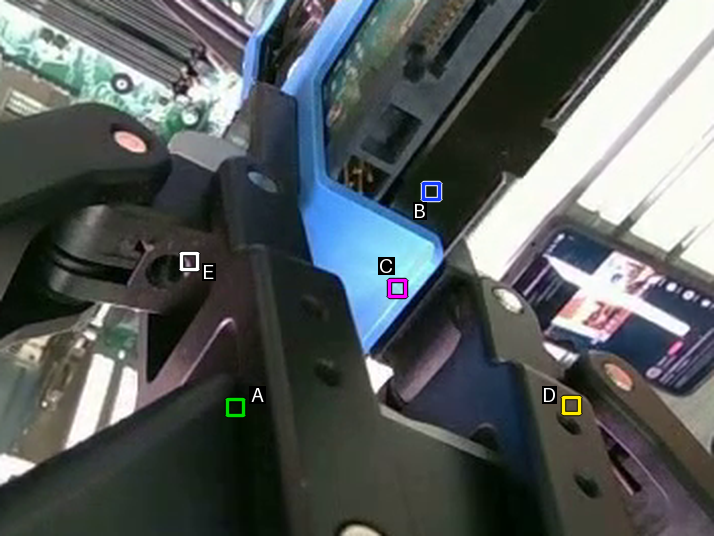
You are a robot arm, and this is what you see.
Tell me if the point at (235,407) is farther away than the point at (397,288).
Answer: no
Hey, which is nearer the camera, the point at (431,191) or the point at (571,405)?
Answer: point at (571,405)
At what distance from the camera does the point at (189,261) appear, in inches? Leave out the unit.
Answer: 4.2
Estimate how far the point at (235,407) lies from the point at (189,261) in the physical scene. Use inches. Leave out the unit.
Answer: 1.2
